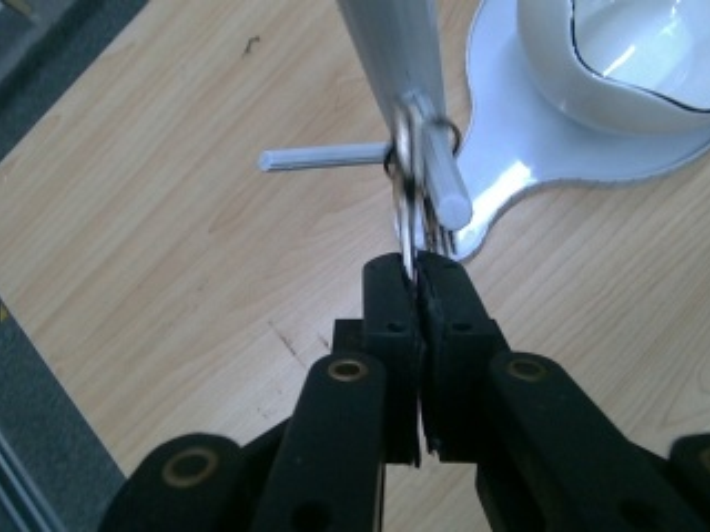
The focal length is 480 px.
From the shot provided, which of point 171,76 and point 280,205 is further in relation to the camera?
point 171,76

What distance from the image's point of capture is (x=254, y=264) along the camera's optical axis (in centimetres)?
33.2

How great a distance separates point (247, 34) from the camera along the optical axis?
36.0cm

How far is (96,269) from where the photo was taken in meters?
0.359

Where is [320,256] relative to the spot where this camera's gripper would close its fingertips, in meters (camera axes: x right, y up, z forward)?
(-0.034, 0.013, 0.211)

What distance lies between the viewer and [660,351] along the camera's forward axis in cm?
27.2

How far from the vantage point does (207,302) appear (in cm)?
33.6

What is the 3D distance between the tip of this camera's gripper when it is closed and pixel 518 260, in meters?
0.204

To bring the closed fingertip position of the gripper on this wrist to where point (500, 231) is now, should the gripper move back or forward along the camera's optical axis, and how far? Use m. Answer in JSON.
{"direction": "forward", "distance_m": 0.188}

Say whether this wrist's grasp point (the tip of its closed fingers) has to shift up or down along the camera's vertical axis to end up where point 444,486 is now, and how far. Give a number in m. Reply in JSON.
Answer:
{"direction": "down", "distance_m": 0.126}

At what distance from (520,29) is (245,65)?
202mm

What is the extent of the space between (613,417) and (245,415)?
0.225 metres

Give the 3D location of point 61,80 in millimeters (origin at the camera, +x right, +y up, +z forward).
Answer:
(-714, 450, 1160)

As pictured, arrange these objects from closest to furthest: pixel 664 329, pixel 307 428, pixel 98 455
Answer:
pixel 307 428 < pixel 664 329 < pixel 98 455

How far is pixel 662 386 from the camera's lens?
10.58 inches

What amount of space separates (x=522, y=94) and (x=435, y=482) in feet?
0.801

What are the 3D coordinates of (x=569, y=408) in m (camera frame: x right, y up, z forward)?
(0.028, -0.019, 0.062)

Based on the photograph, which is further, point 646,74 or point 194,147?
point 194,147

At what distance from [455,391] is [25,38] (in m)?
1.521

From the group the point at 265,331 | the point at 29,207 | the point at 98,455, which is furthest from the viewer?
the point at 98,455

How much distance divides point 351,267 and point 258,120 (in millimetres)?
129

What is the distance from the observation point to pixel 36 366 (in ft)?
3.556

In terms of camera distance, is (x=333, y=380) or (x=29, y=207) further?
(x=29, y=207)

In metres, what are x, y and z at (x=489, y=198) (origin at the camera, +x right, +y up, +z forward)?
(0.082, 0.041, 0.293)

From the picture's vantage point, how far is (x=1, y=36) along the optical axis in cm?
121.6

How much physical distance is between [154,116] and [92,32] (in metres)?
1.034

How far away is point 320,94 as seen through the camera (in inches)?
13.38
